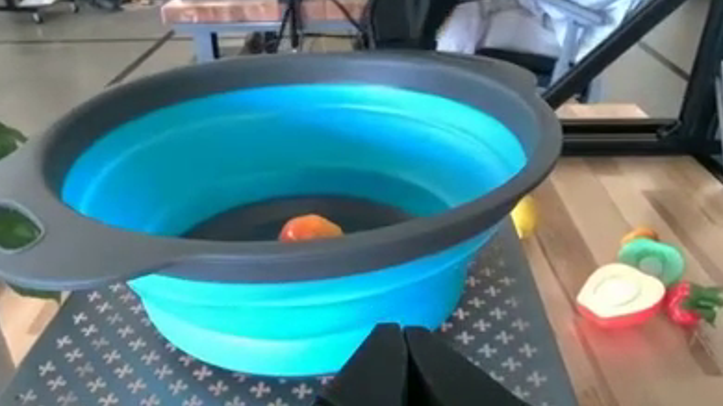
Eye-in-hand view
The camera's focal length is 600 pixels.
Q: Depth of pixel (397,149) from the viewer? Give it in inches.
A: 12.6 inches
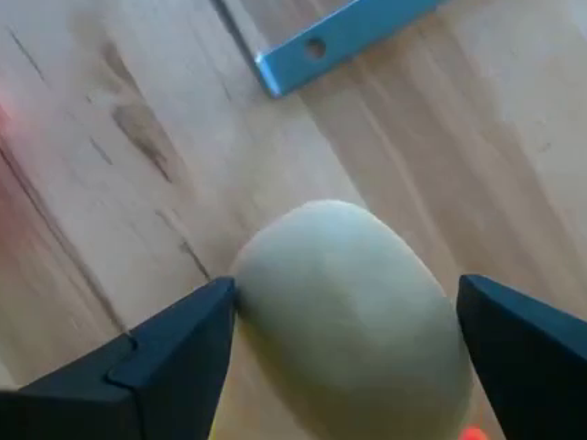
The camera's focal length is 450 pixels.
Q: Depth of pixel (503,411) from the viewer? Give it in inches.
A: 3.4 inches
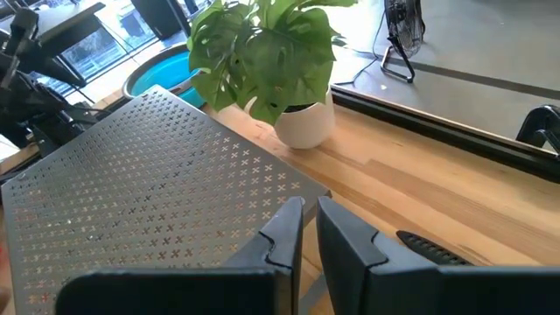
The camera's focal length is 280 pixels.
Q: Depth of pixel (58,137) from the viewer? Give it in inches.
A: 22.4 inches
